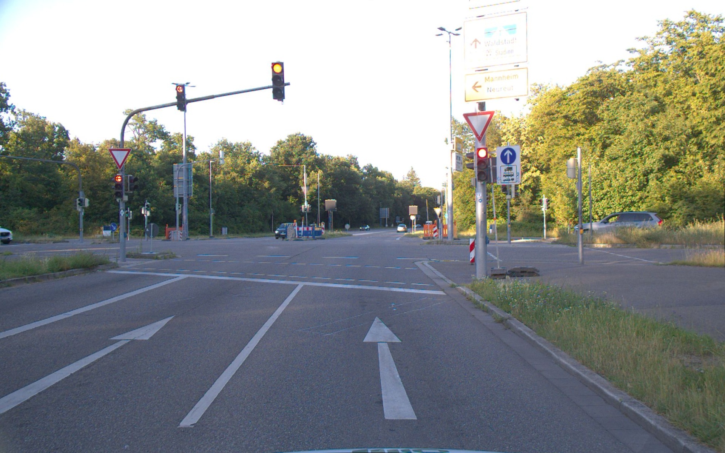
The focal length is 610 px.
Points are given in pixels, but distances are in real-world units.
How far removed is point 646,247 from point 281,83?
16.4 m

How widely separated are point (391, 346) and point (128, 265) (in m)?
15.7

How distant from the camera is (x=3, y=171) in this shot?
7371 cm

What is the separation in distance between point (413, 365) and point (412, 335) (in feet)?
5.39

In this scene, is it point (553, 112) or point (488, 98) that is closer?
point (488, 98)

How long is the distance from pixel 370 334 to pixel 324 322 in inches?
46.5

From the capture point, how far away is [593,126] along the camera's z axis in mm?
58568

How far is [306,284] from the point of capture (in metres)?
14.3

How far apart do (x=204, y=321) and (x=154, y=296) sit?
344cm

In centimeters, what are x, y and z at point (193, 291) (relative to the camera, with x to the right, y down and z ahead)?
(-374, 139, 1301)

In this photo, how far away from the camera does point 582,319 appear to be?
7.55 metres

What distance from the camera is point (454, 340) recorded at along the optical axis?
7.84m

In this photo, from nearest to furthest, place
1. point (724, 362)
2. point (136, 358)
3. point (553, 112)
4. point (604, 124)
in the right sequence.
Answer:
point (724, 362) < point (136, 358) < point (604, 124) < point (553, 112)

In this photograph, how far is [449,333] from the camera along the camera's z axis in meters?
8.28

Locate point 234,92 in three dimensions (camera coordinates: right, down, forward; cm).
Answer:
(-451, -418, 2056)

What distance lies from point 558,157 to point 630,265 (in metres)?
45.8

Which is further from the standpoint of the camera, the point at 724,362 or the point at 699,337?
the point at 699,337

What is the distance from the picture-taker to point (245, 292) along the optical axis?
504 inches

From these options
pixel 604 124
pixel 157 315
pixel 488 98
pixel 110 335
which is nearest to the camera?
pixel 110 335

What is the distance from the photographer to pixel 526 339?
26.2 feet

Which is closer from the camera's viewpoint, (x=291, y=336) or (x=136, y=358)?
(x=136, y=358)

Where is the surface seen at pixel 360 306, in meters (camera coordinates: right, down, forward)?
(-0.15, 1.40, 10.68)

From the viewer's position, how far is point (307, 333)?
320 inches
